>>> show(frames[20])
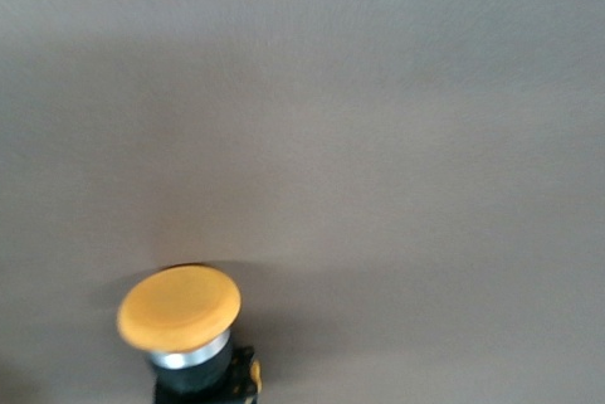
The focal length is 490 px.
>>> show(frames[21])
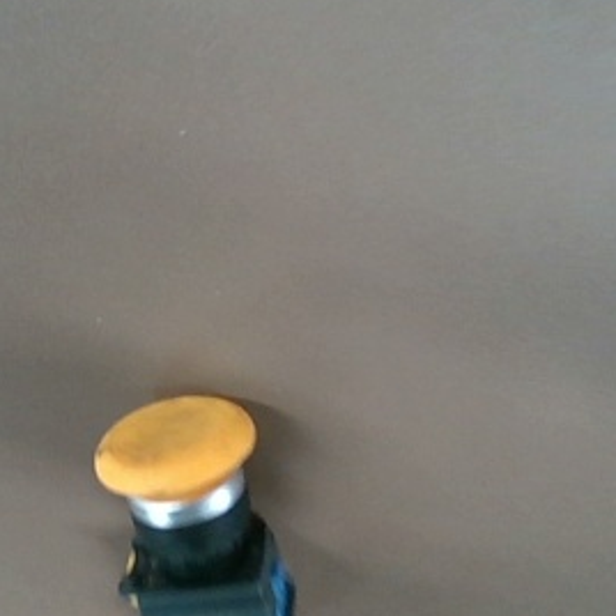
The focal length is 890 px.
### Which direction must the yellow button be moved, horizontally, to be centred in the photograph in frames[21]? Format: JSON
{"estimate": "right"}

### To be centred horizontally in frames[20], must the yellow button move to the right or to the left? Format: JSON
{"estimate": "right"}

